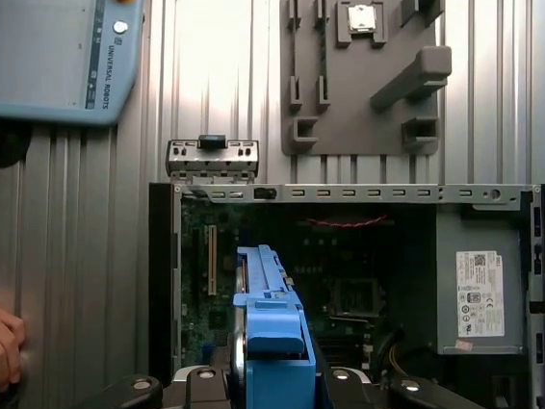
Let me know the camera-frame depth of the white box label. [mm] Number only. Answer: 344
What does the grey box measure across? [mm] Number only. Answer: 79
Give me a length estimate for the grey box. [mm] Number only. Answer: 122
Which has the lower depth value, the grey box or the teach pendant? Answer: grey box
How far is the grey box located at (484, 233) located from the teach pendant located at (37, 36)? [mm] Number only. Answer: 549
